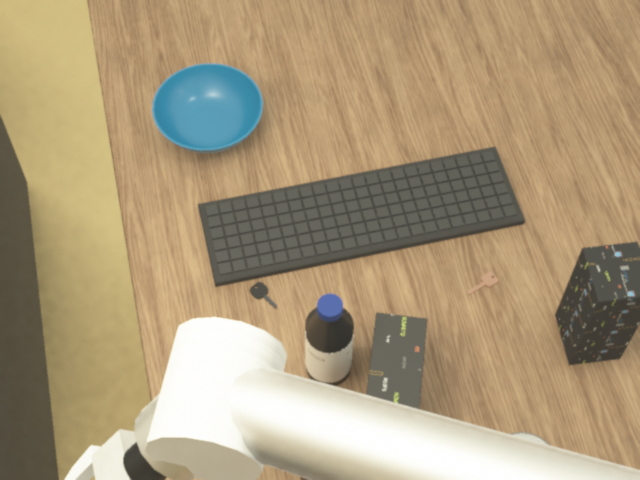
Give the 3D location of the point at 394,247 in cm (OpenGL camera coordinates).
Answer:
(10.1, -1.0, -147.0)

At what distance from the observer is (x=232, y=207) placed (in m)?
1.50

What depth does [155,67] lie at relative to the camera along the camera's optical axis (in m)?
1.65

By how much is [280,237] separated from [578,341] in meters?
0.42

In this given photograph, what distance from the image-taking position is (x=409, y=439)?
813 mm

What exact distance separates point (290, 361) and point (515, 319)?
301 mm

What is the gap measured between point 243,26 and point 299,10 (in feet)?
0.31

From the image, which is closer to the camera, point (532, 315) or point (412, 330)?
point (412, 330)

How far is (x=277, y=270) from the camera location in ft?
4.75

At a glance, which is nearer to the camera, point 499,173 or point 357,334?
point 357,334

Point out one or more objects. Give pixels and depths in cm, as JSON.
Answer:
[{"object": "box", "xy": [601, 303], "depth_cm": 124.9}, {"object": "key", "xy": [261, 293], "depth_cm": 144.1}]

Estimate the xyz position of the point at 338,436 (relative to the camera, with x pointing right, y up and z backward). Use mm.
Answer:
(14, -152, -838)

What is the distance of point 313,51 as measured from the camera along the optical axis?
166.6cm

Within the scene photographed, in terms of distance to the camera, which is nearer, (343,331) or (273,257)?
(343,331)

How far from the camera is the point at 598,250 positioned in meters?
1.28

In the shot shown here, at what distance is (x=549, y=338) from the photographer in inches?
55.57

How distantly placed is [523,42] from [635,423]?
0.63 metres

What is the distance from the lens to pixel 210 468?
3.047 ft
